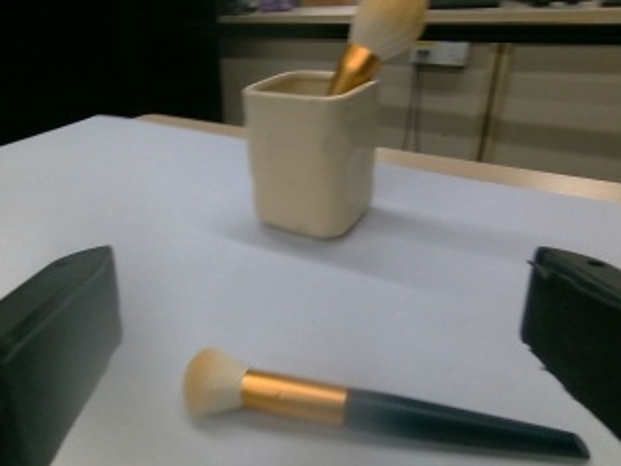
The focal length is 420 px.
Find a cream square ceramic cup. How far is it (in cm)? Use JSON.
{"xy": [309, 129], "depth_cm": 27.5}
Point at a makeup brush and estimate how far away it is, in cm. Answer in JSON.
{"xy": [224, 387], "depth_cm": 18.7}
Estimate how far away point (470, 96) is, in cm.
138.2
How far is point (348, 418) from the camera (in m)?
0.180
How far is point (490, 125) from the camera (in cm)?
139.8
